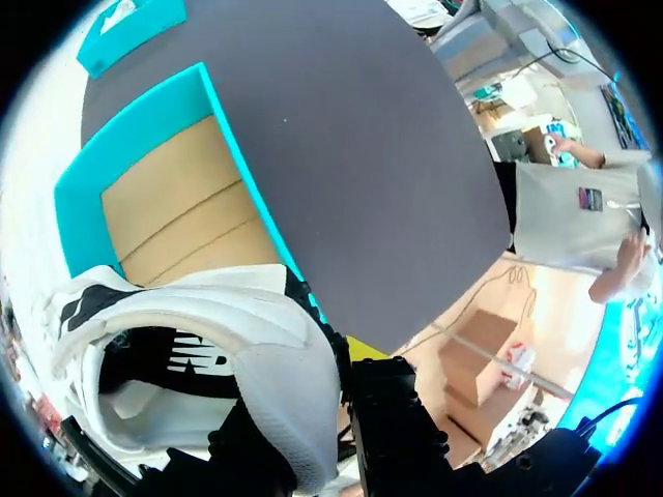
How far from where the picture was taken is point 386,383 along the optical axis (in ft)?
0.238

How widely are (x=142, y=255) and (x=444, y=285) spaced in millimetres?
628

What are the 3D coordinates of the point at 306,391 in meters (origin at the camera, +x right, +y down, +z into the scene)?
(-0.008, 0.047, 0.063)

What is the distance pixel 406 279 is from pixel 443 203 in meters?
0.194

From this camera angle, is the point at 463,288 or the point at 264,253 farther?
the point at 463,288

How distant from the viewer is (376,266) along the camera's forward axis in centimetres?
40.5

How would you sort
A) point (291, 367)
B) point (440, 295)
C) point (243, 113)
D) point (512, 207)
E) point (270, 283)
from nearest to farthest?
point (291, 367)
point (270, 283)
point (243, 113)
point (440, 295)
point (512, 207)

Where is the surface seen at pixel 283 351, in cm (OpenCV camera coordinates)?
(-1.6, 3.3, 6.8)

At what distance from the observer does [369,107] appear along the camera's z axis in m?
0.368

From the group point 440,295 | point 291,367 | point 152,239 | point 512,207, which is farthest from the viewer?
point 512,207

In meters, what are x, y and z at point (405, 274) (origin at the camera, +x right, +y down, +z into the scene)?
(0.155, 0.043, 0.426)

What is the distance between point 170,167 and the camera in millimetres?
275

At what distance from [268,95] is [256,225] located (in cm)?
24.3

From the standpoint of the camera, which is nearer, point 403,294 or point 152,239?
point 152,239

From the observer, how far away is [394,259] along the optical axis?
0.414m

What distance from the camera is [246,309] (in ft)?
0.248

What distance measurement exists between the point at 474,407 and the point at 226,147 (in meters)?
2.349

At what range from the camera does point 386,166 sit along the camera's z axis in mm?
390

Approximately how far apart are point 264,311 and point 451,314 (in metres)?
1.792

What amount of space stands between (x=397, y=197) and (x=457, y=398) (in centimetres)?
214.2

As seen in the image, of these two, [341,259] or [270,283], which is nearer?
[270,283]

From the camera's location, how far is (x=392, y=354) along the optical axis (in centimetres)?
44.1

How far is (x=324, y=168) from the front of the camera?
357 millimetres
